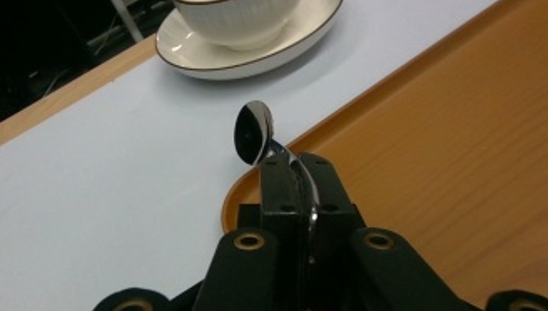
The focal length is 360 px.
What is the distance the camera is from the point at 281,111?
0.285 metres

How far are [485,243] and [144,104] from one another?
292 mm

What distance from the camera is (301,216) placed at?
0.271 ft

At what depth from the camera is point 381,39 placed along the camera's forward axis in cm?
31.3

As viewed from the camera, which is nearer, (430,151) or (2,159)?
(430,151)

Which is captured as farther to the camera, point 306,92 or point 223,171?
point 306,92

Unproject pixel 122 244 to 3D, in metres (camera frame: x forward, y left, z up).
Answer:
(0.235, 0.101, -0.060)

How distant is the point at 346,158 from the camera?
0.766 feet

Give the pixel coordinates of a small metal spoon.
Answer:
[256, 131]

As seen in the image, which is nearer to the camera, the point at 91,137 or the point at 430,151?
the point at 430,151

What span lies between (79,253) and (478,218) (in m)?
0.246

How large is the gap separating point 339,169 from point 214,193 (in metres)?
0.085

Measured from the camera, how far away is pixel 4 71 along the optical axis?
160.8 cm

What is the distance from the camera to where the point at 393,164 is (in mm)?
222

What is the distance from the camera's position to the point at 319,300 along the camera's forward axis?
8.3 cm

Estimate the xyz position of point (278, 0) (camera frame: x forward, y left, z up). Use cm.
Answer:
(28.7, -0.3, 12.0)

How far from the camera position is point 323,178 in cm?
9.7
